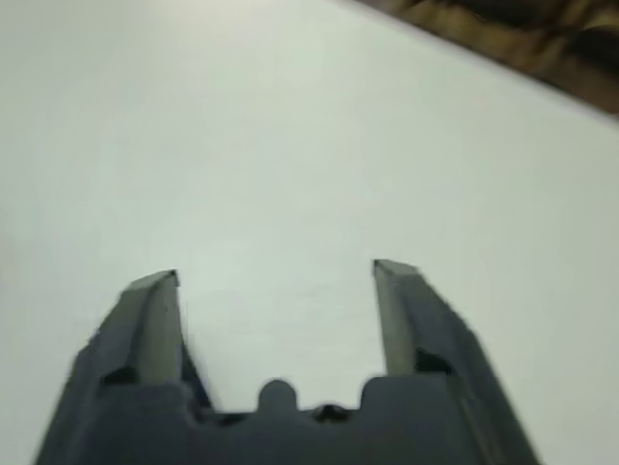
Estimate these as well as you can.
Estimate the camera's range to point (x=134, y=150).
A. 11.5 inches
B. 5.7 inches
A.
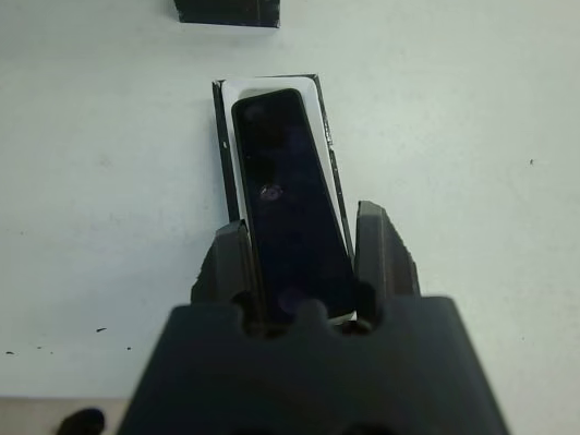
Estimate the camera's range to point (x=137, y=282).
A. 4.0 inches
B. 5.9 inches
B.
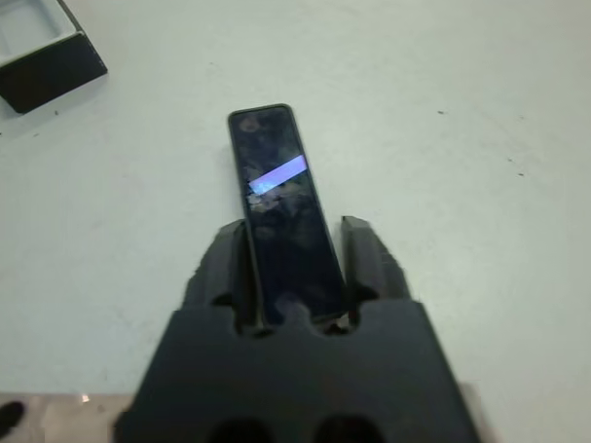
Estimate the camera's range to point (x=144, y=306).
A. 7.5 inches
B. 22.6 inches
C. 13.0 inches
D. 4.3 inches
D.
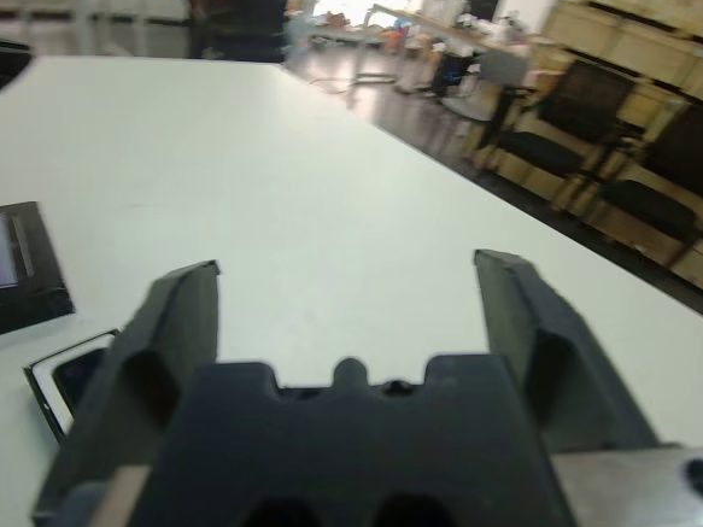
Estimate the camera's range to point (x=439, y=17).
A. 217.6 inches
B. 91.2 inches
C. 140.9 inches
C.
